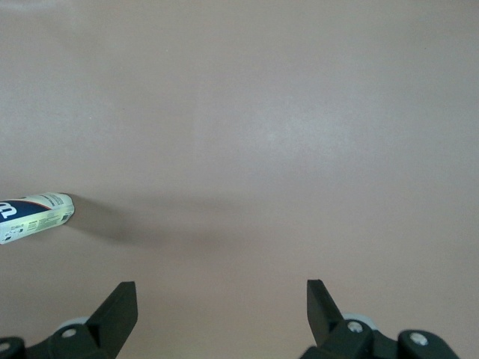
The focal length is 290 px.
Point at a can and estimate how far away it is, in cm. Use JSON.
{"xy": [25, 216], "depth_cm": 51.0}
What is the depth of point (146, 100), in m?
0.627
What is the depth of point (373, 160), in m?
0.617
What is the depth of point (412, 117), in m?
0.606
